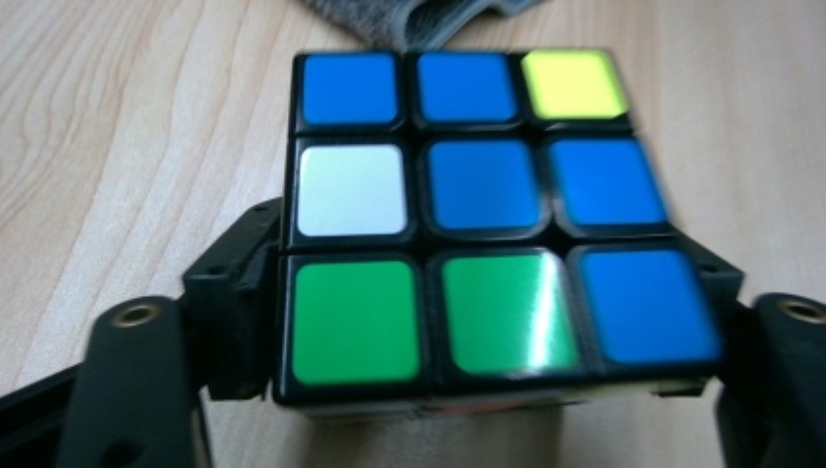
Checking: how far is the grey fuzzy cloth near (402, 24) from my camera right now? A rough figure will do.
Estimated at 13 centimetres.
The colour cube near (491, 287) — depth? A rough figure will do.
Roughly 6 centimetres from the viewpoint.
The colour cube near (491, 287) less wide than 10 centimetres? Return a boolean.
true
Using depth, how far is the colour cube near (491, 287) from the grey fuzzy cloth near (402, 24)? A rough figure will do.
Best guess: 10 centimetres.
